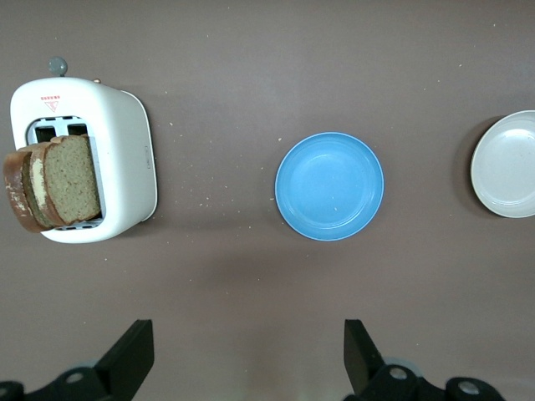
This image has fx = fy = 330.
Horizontal side of the toaster where the fingertips appear: right
Toward the toaster, the bread slice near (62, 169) must move in the image in this vertical direction: up.
The correct sideways move for the gripper to line up with the bread slice is to the left.
